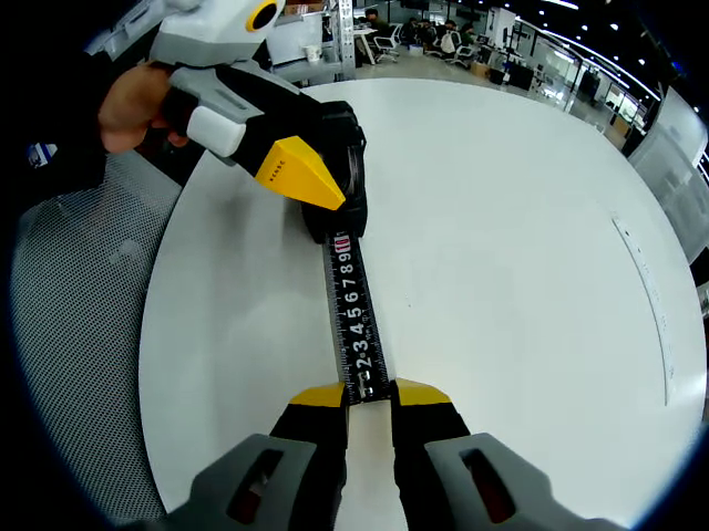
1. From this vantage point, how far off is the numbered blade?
5.1 inches
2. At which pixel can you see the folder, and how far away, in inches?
Can't see any folder
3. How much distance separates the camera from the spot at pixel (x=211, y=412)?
4.5 inches
